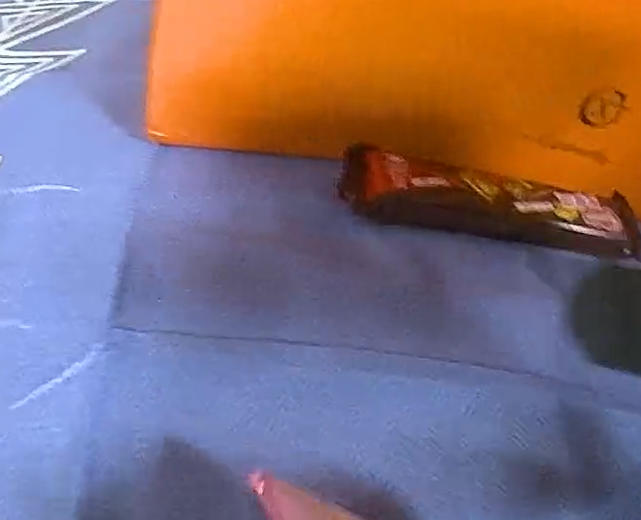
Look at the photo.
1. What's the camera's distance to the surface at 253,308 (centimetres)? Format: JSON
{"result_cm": 16.8}
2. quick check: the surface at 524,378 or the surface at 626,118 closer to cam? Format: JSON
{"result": "surface at 524,378"}
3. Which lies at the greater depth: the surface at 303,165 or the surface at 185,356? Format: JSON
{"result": "surface at 303,165"}
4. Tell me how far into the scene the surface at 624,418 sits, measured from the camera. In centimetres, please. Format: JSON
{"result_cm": 16.9}
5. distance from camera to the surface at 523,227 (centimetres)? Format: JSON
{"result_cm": 20.8}
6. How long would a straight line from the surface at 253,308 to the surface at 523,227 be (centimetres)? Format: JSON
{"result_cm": 10.3}
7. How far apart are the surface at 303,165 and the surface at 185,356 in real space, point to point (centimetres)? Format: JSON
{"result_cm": 9.2}
